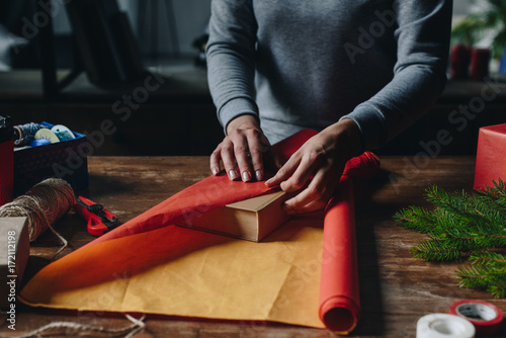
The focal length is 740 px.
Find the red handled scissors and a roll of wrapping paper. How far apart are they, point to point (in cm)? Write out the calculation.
Red handled scissors: at (95, 216), depth ≈ 139.7 cm
Roll of wrapping paper: at (343, 252), depth ≈ 120.2 cm
Offset in the image plane ≈ 44.5 cm
Depth offset = 139.7 - 120.2 = 19.5 cm
Distance = √(offset in the image plane² + depth offset²) = √(44.5² + 19.5²) = 48.6 cm
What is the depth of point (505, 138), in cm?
146.9
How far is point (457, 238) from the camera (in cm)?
127.3
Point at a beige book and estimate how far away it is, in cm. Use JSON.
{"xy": [244, 218], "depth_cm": 131.7}
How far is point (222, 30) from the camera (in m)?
1.976
